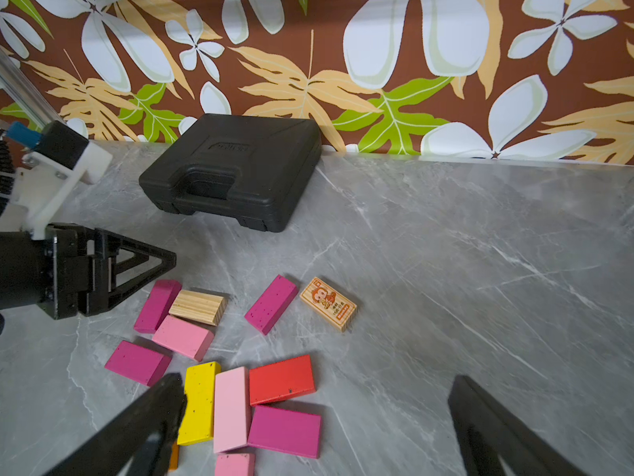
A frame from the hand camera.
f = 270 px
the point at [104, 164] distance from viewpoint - 24.4 centimetres
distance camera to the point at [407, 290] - 30.5 centimetres
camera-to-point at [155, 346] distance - 30.7 centimetres
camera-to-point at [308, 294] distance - 30.1 centimetres
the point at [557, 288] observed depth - 28.3 centimetres
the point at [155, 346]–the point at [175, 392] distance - 26.5 centimetres
